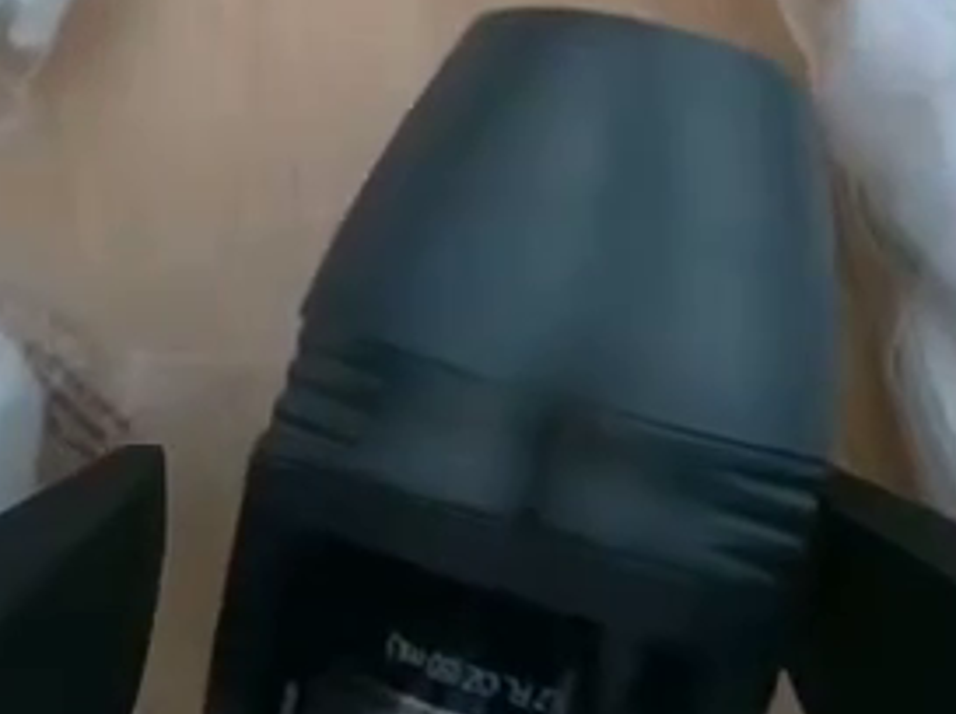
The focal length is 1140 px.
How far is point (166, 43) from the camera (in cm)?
13.0
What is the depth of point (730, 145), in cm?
8.9
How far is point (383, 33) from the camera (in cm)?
12.9
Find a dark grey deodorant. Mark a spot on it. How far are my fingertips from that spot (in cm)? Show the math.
Where the fingertips would meet: pixel (485, 491), depth ≈ 10.9 cm
Dark grey deodorant: pixel (534, 393), depth ≈ 8.4 cm
Forward = object depth - fingertip depth = 8.4 - 10.9 = -2.5 cm
Right of the fingertips ≈ 0.1 cm
Down from the fingertips ≈ -1.1 cm
Distance = sqrt(forward^2 + right^2 + down^2) = sqrt((-2.5)^2 + 0.1^2 + (-1.1)^2) = 2.7 cm
